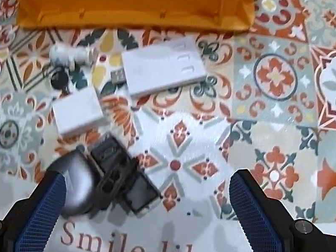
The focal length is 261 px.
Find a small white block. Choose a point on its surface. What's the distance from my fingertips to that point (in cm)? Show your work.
Where the fingertips would meet: at (149, 178), depth: about 12.9 cm
Small white block: at (78, 113), depth: about 23.2 cm
Forward = object depth - fingertip depth = 23.2 - 12.9 = 10.3 cm
Right of the fingertips: about -6.3 cm
Down from the fingertips: about -3.0 cm
Straight-line distance = sqrt(forward^2 + right^2 + down^2) = sqrt(10.3^2 + (-6.3)^2 + (-3.0)^2) = 12.4 cm
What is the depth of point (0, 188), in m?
0.238
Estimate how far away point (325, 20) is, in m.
0.261
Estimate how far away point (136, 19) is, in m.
0.270
